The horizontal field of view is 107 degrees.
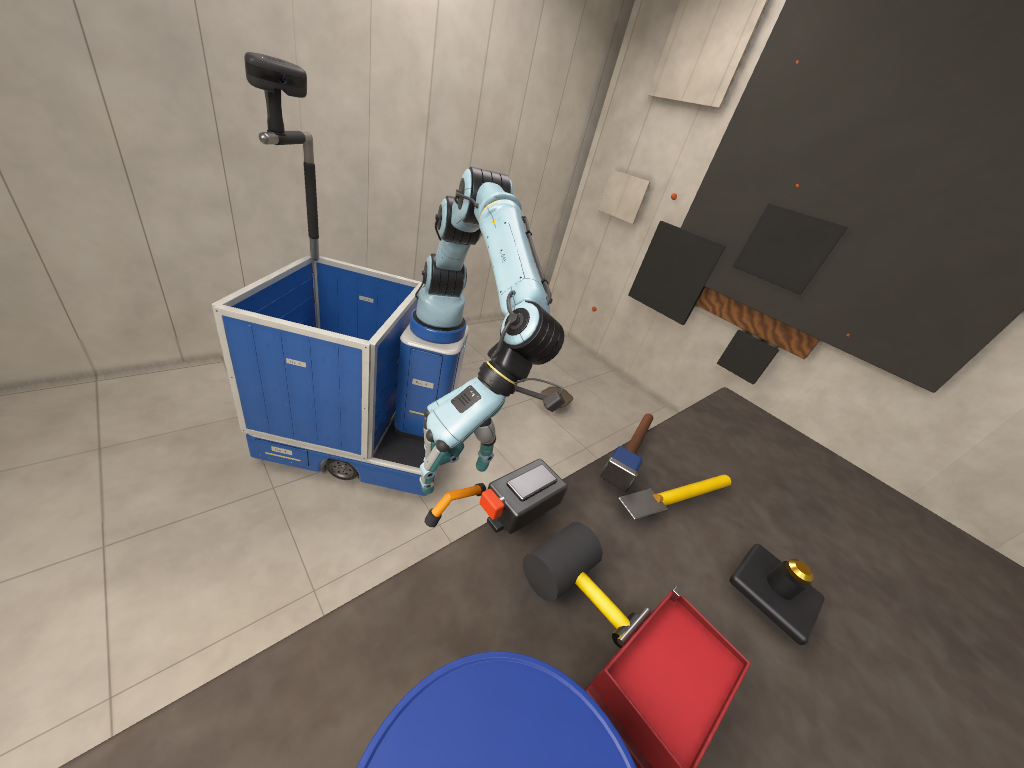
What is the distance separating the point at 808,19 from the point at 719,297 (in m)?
1.188

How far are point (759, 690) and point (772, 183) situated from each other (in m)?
2.097

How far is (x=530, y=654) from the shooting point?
1.739 ft

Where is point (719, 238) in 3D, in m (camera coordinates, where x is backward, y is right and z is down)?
(-2.048, 1.121, -0.786)

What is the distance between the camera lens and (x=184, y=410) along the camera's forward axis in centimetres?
161.7

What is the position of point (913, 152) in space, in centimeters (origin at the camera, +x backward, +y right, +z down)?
(-147.7, 156.4, -90.2)

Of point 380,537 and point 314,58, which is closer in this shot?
point 380,537

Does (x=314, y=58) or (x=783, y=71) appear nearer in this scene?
(x=314, y=58)

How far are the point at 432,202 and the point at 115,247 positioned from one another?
1.397 meters

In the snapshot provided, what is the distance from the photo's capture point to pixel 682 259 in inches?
87.03

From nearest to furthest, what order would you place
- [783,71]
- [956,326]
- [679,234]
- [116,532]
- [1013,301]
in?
[116,532] < [1013,301] < [956,326] < [783,71] < [679,234]

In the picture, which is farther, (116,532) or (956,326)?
(956,326)

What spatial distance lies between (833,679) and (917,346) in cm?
166.5

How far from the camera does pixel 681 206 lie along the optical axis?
2222mm

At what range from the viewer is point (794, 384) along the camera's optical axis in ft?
6.563

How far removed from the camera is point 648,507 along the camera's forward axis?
0.770 metres

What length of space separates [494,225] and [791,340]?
6.292ft

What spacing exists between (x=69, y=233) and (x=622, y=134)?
2718 mm

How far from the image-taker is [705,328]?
2274 millimetres

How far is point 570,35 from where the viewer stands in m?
2.145

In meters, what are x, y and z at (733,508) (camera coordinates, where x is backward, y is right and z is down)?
(-0.862, 0.503, 0.283)

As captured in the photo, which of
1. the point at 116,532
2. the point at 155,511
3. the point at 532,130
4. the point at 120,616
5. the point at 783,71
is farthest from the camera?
the point at 532,130

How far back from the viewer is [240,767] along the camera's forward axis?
0.387m
